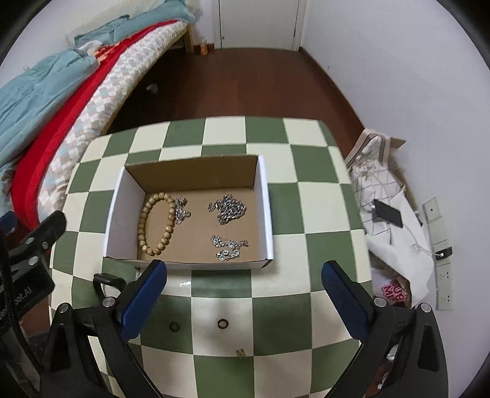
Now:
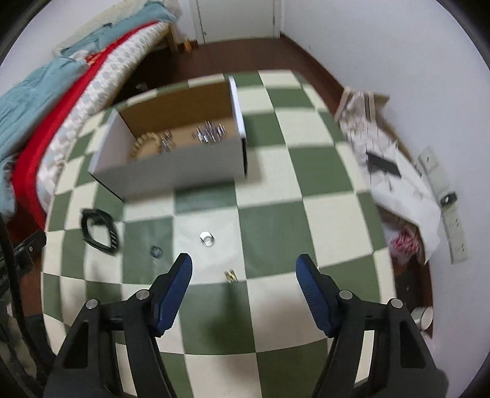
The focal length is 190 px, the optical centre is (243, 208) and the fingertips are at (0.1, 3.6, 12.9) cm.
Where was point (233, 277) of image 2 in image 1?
[243, 354]
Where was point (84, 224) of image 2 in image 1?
[96, 285]
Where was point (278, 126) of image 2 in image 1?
[299, 204]
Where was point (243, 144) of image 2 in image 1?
[269, 261]
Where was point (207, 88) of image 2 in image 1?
[232, 159]
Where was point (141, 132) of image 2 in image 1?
[152, 190]
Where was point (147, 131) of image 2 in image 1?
[159, 190]
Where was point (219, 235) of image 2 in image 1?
[233, 320]
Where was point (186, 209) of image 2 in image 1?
[202, 289]
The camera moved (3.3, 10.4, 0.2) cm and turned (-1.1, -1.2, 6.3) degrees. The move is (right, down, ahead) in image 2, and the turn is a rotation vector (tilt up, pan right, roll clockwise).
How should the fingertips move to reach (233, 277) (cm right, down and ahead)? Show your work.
Same point in image 1: (243, 354)
Lens distortion: too large to triangulate
Depth by eye ~ 18.2 cm
Right of the camera ~ -1.0 cm
Down from the camera ~ 7.0 cm
Offset = (right, down, depth) - fingertips = (-1.0, 7.0, 18.2) - (0.1, 3.6, 12.9) = (-1.1, 3.4, 5.3) cm
Is that point where the fingertips would close? no
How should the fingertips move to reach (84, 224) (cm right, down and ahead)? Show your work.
Same point in image 1: (96, 285)
Lens distortion: too large to triangulate
Depth by eye ~ 19.4 cm
Right of the camera ~ -22.4 cm
Down from the camera ~ 2.3 cm
Offset = (right, down, depth) - fingertips = (-22.4, 2.3, 19.4) - (0.1, 3.6, 12.9) = (-22.5, -1.3, 6.5) cm
Is that point where the fingertips would close? no
